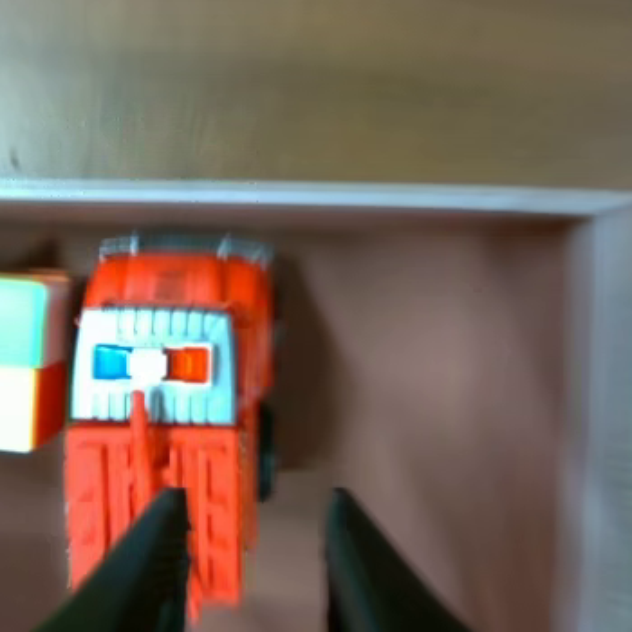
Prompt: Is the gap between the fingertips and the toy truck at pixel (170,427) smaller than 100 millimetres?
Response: Yes

